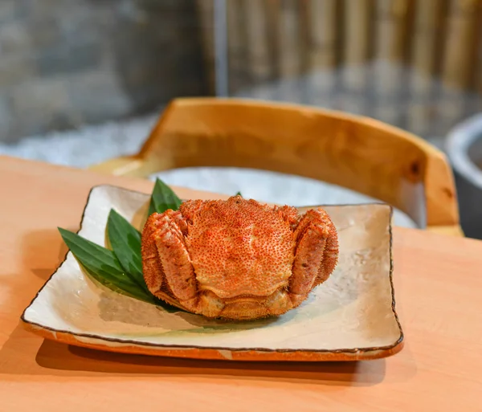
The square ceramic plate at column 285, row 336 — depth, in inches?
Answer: Roughly 28.7 in from the viewpoint.
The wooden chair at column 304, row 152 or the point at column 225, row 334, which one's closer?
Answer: Going with the point at column 225, row 334.
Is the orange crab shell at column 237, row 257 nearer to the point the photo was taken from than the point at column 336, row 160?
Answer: Yes
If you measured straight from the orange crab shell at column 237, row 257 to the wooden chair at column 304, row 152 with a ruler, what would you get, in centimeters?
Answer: It's about 49.3 cm.
